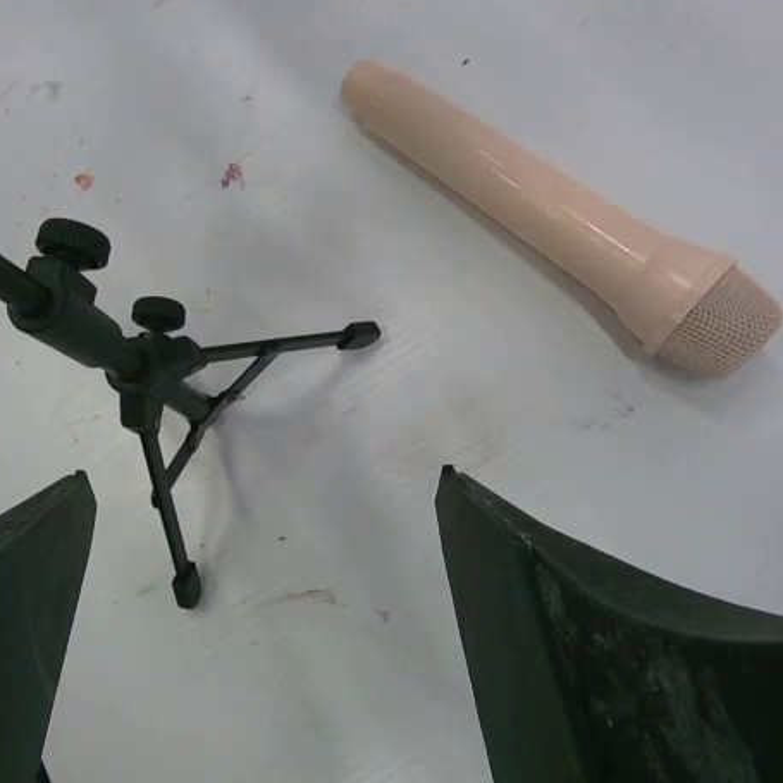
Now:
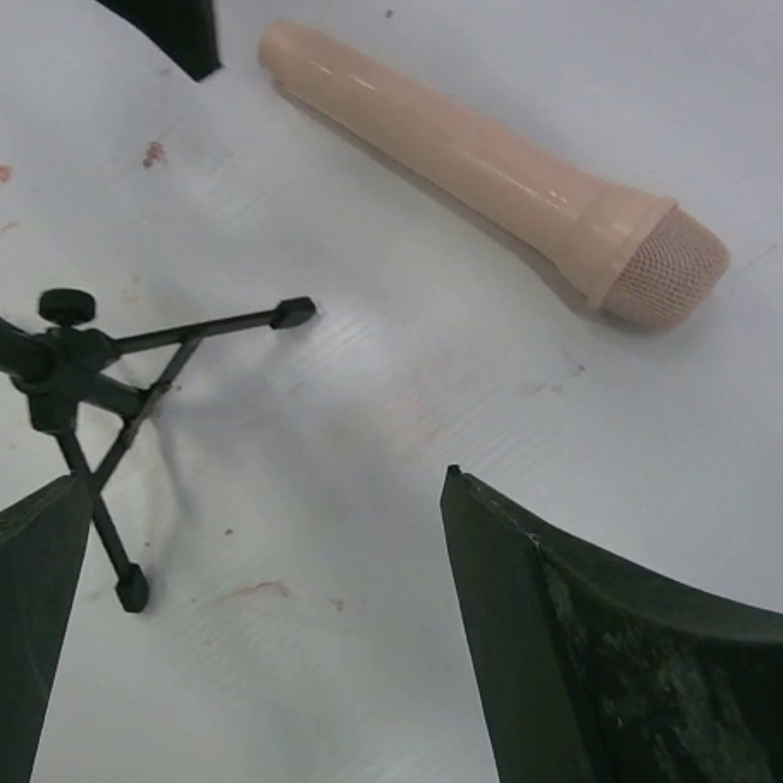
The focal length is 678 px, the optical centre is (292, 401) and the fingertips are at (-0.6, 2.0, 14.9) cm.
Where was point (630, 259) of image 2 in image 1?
[689, 311]
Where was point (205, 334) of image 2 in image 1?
[281, 349]
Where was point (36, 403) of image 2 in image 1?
[128, 402]
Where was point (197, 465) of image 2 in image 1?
[256, 473]
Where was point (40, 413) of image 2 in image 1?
[131, 412]
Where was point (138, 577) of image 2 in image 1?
[193, 575]
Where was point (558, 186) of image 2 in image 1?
[623, 237]
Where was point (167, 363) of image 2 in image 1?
[240, 374]
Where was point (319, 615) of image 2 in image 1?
[364, 625]
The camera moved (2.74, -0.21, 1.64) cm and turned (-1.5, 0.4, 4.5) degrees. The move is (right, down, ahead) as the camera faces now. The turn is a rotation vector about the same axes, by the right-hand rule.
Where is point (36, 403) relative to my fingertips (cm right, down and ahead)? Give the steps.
Match in image 1: (128, 402)
Lens distortion: small
With the camera's turn undone = (128, 402) rotated by (1.5, -0.4, -4.5) degrees = (123, 397)
Disparity in x = 123 - 36 = 87 px
Pixels from centre = 123 - 292 = -169 px
Depth = (focal length * move right - pixels from centre * move ahead) / disparity = (678 * 2.74 - (-169) * 1.64) / 87 = (1857.72 - (-277.16)) / 87 = 2134.88 / 87 = 24.5 cm
Right of the camera = (x - centre x) * depth / focal length = (36 - 292) * 24.5 / 678 = -9.3 cm
Down from the camera = (y - centre y) * depth / focal length = (403 - 401) * 24.5 / 678 = 0.1 cm
From the fingertips = (right, down, depth) - fingertips = (-9.3, 0.1, 24.5) - (-0.6, 2.0, 14.9) = (-8.7, -1.9, 9.6) cm
Between the fingers? no
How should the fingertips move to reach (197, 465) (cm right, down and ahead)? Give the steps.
Match in image 1: (256, 473)
Lens distortion: small
With the camera's turn undone = (256, 473) rotated by (1.5, -0.4, -4.5) degrees = (256, 458)
Disparity in x = 256 - 197 = 59 px
Pixels from centre = 256 - 292 = -36 px
Depth = (focal length * move right - pixels from centre * move ahead) / disparity = (678 * 2.74 - (-36) * 1.64) / 59 = (1857.72 - (-59.04)) / 59 = 1916.76 / 59 = 32.5 cm
Right of the camera = (x - centre x) * depth / focal length = (197 - 292) * 32.5 / 678 = -4.6 cm
Down from the camera = (y - centre y) * depth / focal length = (465 - 401) * 32.5 / 678 = 3.1 cm
From the fingertips = (right, down, depth) - fingertips = (-4.6, 3.1, 32.5) - (-0.6, 2.0, 14.9) = (-4.0, 1.1, 17.6) cm
Between the fingers? no
